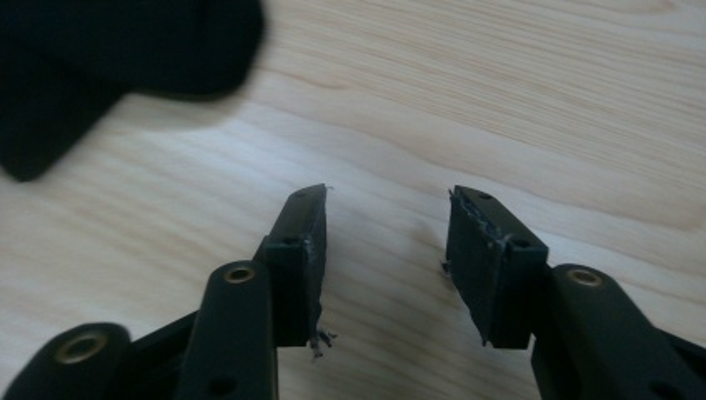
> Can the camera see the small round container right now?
No.
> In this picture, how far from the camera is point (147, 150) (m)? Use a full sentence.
Measured from the camera, point (147, 150) is 0.124 m away.
